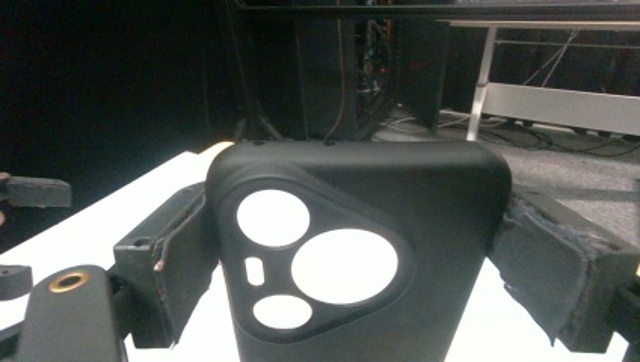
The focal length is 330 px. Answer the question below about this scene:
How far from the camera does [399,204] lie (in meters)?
0.080

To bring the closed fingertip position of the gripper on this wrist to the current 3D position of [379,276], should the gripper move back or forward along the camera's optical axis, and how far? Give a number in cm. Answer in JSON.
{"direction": "back", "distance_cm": 2.5}

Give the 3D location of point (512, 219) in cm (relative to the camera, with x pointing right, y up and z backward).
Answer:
(4.8, -1.0, -8.2)

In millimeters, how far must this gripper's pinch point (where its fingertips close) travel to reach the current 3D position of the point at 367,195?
34

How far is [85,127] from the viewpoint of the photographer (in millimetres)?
1093

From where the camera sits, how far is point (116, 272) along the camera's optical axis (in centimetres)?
6.6

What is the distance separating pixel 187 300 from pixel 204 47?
1.565 metres

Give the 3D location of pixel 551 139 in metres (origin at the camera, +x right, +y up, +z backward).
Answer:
(1.286, 0.224, -1.802)

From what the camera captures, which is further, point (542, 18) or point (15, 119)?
point (15, 119)

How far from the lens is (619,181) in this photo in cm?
148.2

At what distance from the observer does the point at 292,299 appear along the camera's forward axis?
90mm

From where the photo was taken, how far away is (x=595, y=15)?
789 mm

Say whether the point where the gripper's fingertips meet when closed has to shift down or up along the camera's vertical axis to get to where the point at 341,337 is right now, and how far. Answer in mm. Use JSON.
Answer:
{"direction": "down", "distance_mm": 39}

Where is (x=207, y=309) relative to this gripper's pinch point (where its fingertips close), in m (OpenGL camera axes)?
(-0.132, -0.137, -0.247)

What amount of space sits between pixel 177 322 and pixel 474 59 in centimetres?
208.1

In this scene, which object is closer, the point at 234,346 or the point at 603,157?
the point at 234,346

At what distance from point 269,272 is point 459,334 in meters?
0.296

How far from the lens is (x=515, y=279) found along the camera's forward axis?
0.082 m

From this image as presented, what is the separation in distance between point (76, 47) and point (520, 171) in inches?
74.18

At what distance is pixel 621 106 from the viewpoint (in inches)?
51.27

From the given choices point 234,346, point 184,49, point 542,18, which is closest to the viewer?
point 234,346

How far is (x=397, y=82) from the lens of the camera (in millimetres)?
2097

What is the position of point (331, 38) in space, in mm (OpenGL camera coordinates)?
(51, 599, -1384)

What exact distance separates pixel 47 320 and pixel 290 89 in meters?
1.563

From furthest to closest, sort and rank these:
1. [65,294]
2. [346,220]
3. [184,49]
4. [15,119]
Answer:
[184,49]
[15,119]
[346,220]
[65,294]

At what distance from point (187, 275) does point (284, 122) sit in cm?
164.7
